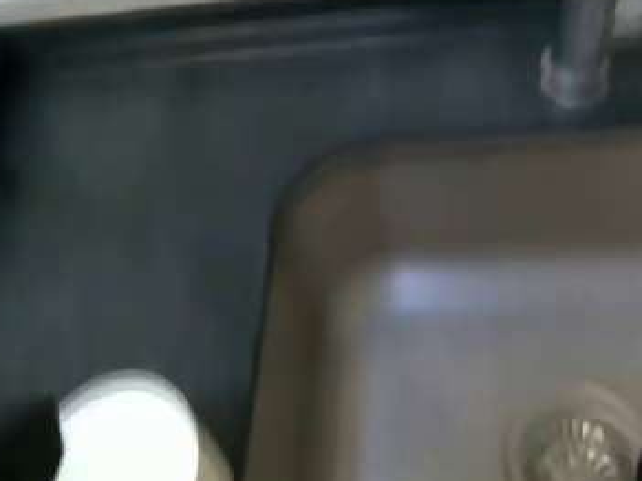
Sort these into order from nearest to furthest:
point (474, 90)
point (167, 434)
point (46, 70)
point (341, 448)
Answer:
1. point (167, 434)
2. point (341, 448)
3. point (474, 90)
4. point (46, 70)

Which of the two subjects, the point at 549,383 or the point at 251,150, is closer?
the point at 549,383

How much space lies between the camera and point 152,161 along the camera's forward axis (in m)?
0.464

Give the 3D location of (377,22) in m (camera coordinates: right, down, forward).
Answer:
(0.050, -0.190, 0.514)

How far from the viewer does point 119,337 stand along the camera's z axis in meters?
0.372

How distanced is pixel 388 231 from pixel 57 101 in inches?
12.92

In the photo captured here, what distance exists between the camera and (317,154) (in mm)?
432

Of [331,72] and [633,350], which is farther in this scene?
[331,72]

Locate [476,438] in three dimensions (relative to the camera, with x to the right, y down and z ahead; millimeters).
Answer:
(85, 107, 322)

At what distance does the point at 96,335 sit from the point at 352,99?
0.819 feet

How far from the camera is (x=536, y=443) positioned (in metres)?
0.314

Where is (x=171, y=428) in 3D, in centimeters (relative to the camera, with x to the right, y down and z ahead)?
(-5.8, 7.3, 23.7)

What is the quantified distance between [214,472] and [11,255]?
27.2 centimetres

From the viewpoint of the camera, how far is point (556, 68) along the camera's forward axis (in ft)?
1.340

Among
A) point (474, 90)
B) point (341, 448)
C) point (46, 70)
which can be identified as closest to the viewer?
point (341, 448)

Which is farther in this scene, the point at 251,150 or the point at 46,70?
the point at 46,70

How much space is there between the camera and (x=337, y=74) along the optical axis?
0.485m

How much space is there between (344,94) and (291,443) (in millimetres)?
271

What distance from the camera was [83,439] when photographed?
0.790ft

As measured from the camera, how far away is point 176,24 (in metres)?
0.549

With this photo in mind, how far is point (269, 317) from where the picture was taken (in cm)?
35.4

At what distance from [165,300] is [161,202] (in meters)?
0.087

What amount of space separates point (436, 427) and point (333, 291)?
4.37 inches
